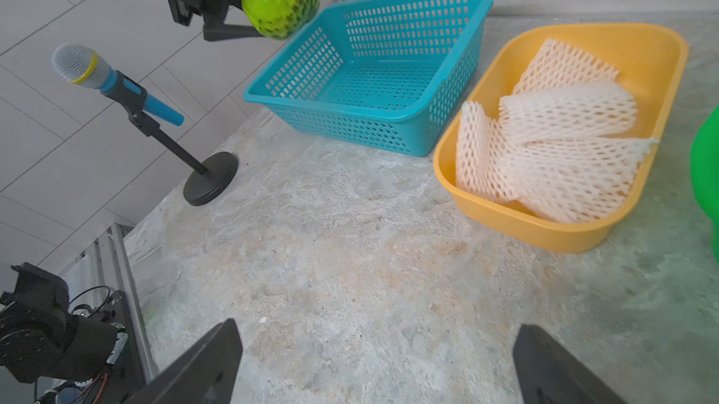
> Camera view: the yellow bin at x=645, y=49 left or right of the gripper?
right
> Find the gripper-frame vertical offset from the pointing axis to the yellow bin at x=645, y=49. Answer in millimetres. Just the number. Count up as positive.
+57
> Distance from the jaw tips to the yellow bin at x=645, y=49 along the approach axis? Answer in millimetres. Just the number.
259
